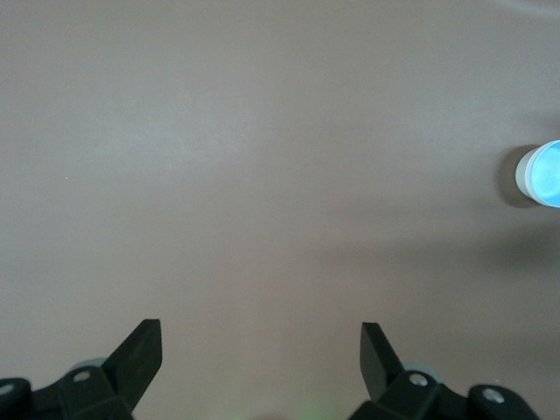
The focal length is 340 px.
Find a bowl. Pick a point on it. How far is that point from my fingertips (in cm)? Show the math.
Where the fingertips would meet: pixel (261, 342), depth ≈ 16.4 cm
Bowl: pixel (542, 174), depth ≈ 60.2 cm
Ahead = object depth - fingertip depth = 60.2 - 16.4 = 43.8 cm
Right of the fingertips ≈ 47.7 cm
Down from the fingertips ≈ -13.3 cm
Total distance = sqrt(ahead^2 + right^2 + down^2) = sqrt(43.8^2 + 47.7^2 + (-13.3)^2) = 66.1 cm
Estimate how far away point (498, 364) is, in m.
0.686
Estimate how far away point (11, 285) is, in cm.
67.8
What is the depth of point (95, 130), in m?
0.642
